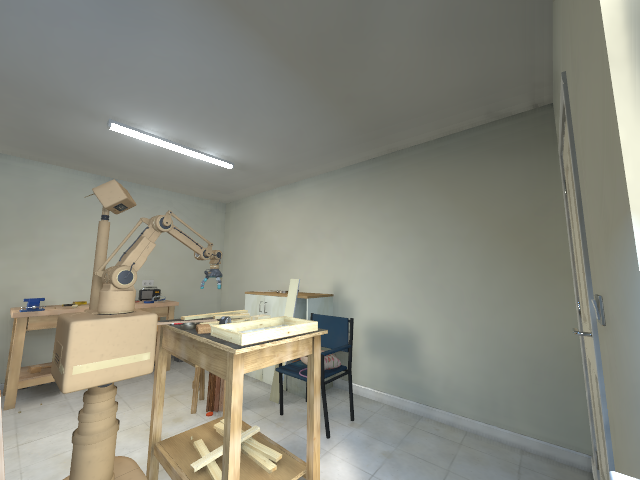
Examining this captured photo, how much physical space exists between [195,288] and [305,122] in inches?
133.34

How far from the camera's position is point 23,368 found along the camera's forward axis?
2889 mm

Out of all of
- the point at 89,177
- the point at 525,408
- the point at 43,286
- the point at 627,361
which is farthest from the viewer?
the point at 89,177

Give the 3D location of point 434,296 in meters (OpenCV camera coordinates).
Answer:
(1.042, 0.514, 2.478)

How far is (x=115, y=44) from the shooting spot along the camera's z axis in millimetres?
1564

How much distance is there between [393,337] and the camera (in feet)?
8.821

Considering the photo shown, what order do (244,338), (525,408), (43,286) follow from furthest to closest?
1. (43,286)
2. (525,408)
3. (244,338)

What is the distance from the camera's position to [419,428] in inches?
87.95

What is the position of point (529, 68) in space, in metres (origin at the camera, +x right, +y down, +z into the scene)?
(1.330, -1.089, 1.728)

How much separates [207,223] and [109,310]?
11.802 feet

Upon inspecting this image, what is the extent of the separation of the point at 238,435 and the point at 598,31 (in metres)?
1.558

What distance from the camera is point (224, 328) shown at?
1241mm

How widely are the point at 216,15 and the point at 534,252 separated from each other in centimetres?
255.8

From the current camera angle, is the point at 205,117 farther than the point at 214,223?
No

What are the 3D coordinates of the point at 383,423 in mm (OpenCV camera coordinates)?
(538, 1555, 2307)

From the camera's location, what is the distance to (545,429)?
1906 millimetres

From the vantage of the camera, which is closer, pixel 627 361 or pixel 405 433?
pixel 627 361

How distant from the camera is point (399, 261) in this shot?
8.954 feet

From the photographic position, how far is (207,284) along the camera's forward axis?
4633 millimetres

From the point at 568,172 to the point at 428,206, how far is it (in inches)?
45.19

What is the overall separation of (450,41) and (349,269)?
2.181 m

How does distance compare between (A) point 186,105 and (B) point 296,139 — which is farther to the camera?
(B) point 296,139

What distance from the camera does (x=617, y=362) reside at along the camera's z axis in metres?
0.668
